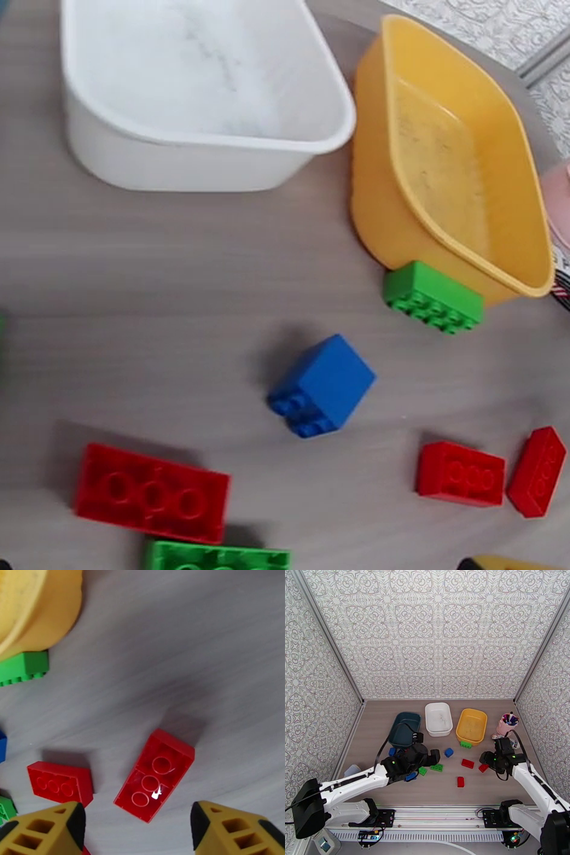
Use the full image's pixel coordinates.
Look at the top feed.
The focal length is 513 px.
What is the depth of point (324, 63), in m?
0.267
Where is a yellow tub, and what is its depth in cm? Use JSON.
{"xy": [445, 171], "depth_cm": 37.9}
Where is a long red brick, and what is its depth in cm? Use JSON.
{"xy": [151, 492], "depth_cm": 21.0}
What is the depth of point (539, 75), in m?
0.554
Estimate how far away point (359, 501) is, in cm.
27.1
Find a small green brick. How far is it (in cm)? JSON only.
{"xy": [432, 297], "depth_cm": 29.1}
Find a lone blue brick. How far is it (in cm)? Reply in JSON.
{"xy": [321, 384], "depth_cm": 24.3}
